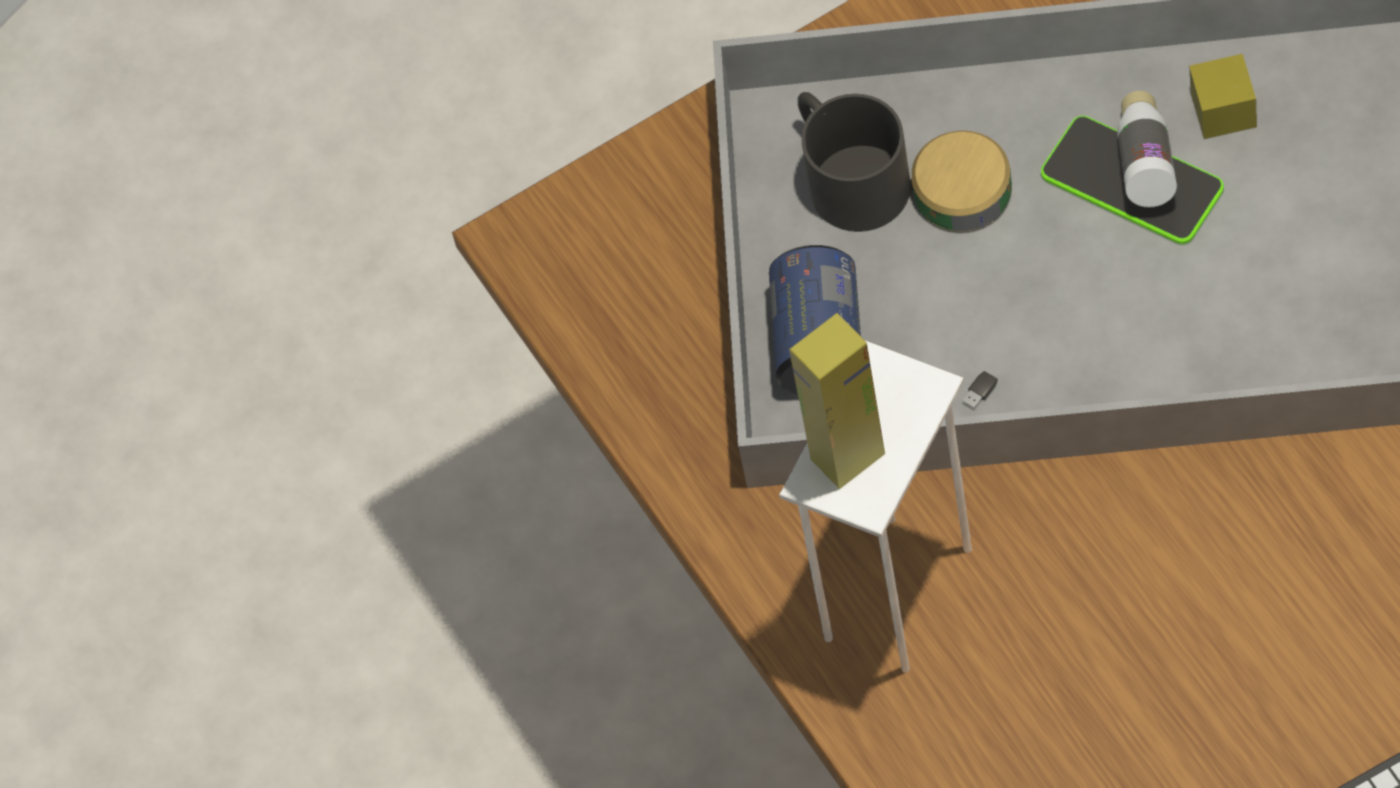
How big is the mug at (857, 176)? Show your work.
Actual size ≈ 11.9 cm
Edge pixels: (846, 94), (865, 231)
Apparent size = √((865 - 846)² + (231 - 94)²) = 138 px
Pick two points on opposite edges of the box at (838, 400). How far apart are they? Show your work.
Actual size ≈ 5.7 cm
Edge pixels: (801, 408), (875, 394)
Apparent size = √((875 - 801)² + (408 - 394)²) = 75 px
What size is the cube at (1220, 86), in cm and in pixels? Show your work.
Actual size ≈ 6.4 cm
Edge pixels: (1215, 60), (1231, 132)
Apparent size = √((1231 - 1215)² + (132 - 60)²) = 74 px
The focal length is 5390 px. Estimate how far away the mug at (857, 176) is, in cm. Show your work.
Depth = focal length · actual size / apparent size = 5390 · 11.9 / 138 = 464.8 cm
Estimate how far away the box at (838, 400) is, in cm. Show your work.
Depth = focal length · actual size / apparent size = 5390 · 5.7 / 75 = 409.6 cm
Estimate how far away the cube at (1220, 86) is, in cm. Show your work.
Depth = focal length · actual size / apparent size = 5390 · 6.4 / 74 = 466.2 cm
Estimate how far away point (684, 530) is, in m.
4.523
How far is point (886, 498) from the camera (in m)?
4.203
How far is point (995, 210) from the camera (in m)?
4.615
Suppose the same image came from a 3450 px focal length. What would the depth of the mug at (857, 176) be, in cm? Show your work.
Depth = focal length · actual size / apparent size = 3450 · 11.9 / 138 = 297.5 cm
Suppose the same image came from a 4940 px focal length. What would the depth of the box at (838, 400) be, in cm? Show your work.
Depth = focal length · actual size / apparent size = 4940 · 5.7 / 75 = 375.4 cm
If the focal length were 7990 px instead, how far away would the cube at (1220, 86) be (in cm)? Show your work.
Depth = focal length · actual size / apparent size = 7990 · 6.4 / 74 = 691.0 cm
